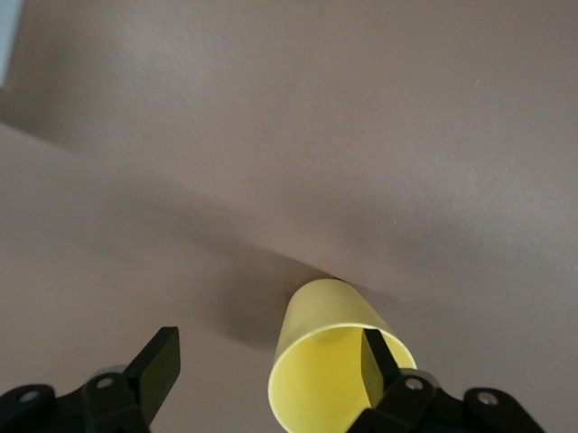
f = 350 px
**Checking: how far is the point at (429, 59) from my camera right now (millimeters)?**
The point at (429, 59) sits about 218 millimeters away.

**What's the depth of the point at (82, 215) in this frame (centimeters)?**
The camera is 23.5 centimeters from the point at (82, 215).

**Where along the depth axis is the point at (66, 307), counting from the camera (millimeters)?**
250 millimeters or so.

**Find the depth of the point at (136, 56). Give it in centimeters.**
Its depth is about 21.4 centimeters.

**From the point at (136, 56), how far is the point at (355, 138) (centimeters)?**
Straight line: 14.6 centimeters.

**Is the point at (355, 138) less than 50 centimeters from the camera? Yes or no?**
yes

